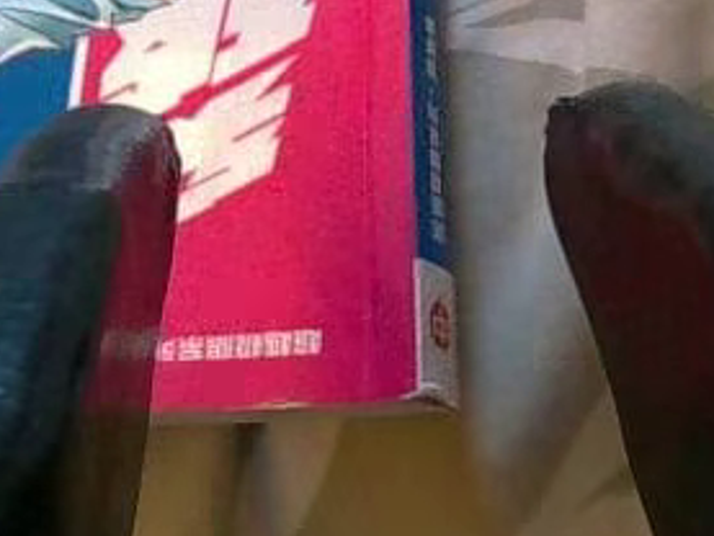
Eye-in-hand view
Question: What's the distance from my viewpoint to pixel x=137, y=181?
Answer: about 8.3 cm

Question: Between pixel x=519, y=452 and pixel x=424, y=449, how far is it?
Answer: about 1.3 cm

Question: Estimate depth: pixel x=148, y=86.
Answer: about 14.4 cm

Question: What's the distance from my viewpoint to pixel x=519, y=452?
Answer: about 14.0 cm

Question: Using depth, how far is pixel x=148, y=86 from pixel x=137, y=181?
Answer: about 6.5 cm

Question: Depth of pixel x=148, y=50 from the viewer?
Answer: about 14.6 cm

